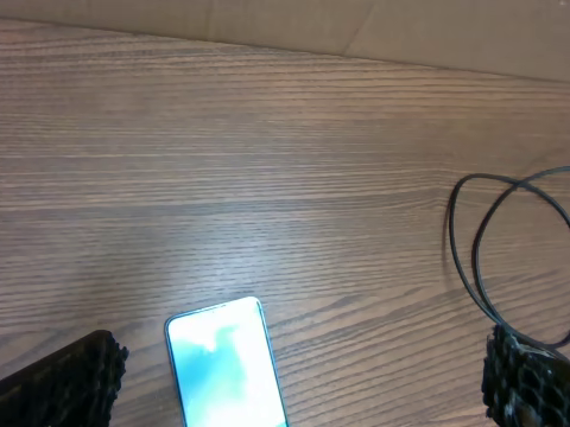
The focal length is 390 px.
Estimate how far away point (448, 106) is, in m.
0.456
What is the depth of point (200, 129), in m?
0.349
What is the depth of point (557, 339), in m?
0.423
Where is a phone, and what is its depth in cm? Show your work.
Position in the image: (217, 338)
Edge pixels: (176, 381), (273, 360)
Size in pixels = sqrt((273 - 176)^2 + (381 - 360)^2) = 99 px
Real size: about 7.5 cm
Distance = focal length * real size / size in pixels = 390 * 7.5 / 99 = 29.5 cm
